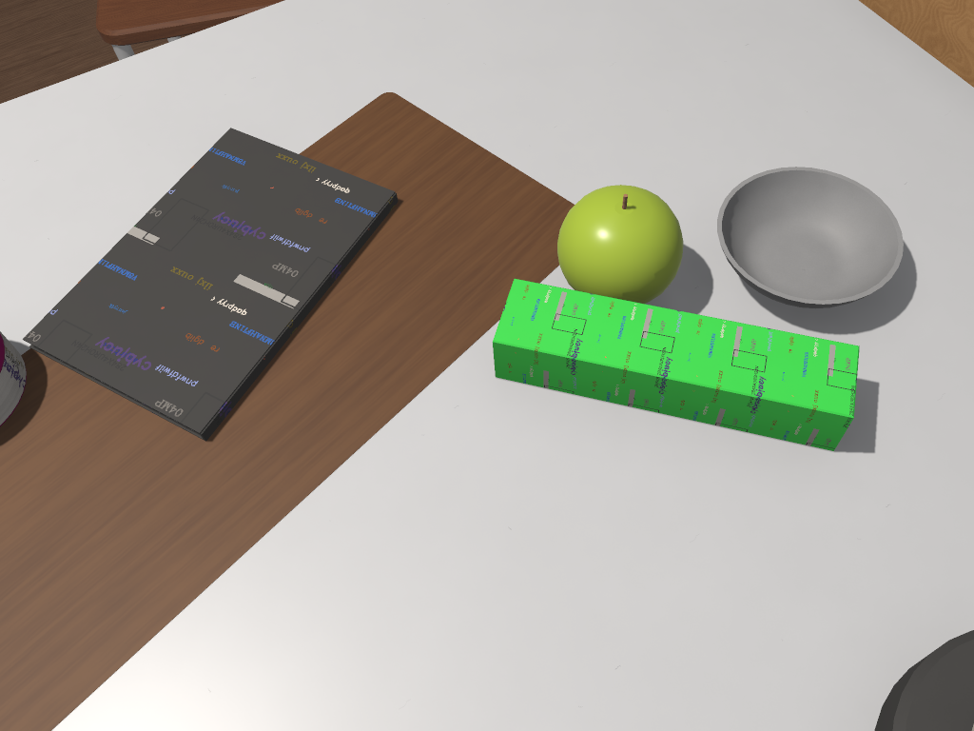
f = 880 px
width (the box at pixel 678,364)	0.059 m.
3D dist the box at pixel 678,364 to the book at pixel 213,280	0.300 m.
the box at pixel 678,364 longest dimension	0.196 m.
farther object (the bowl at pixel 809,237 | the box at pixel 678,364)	The bowl.
